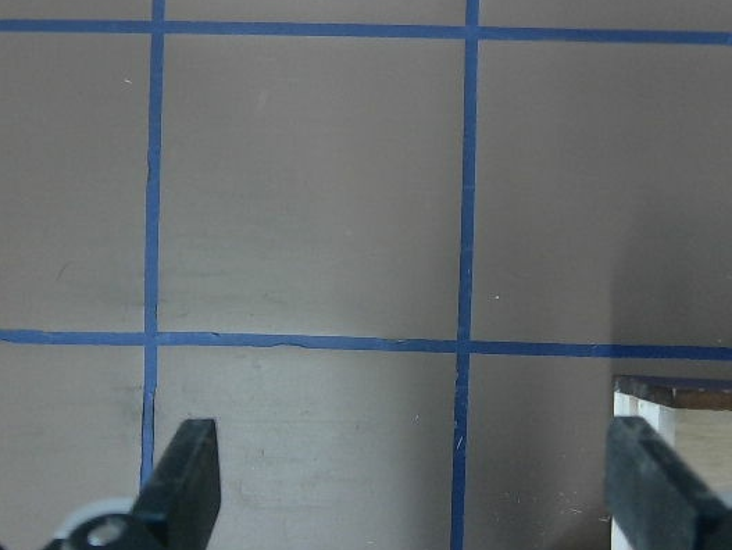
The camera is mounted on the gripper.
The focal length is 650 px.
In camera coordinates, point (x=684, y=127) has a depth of 48.6 cm.
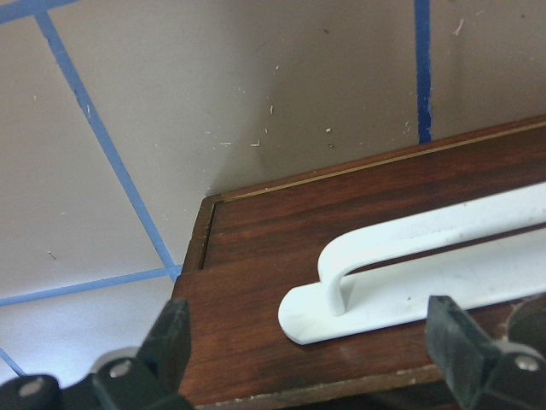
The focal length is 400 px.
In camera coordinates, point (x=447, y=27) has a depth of 26.1 cm.
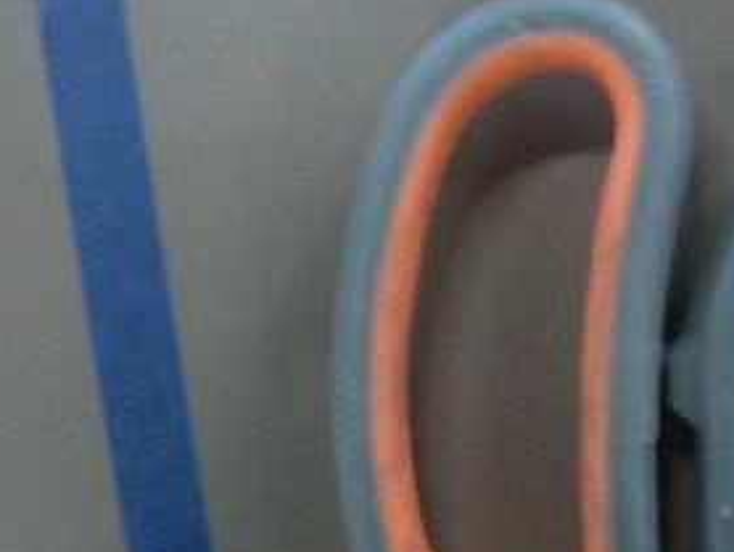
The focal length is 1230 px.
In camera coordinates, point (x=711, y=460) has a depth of 12.2 cm.
